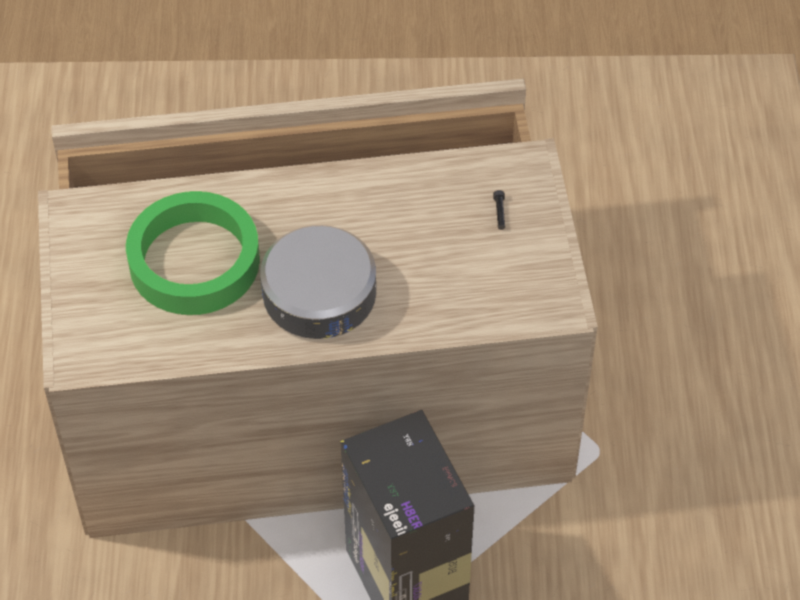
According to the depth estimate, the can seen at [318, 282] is 140 cm from the camera.
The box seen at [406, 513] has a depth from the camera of 139 cm.
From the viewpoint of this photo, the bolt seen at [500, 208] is 148 cm away.
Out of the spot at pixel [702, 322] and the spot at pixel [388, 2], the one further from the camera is the spot at pixel [388, 2].
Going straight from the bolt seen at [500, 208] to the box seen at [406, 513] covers 25 cm.
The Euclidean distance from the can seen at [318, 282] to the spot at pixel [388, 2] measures 187 cm.
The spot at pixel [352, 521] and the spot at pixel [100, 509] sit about 21 cm from each other.
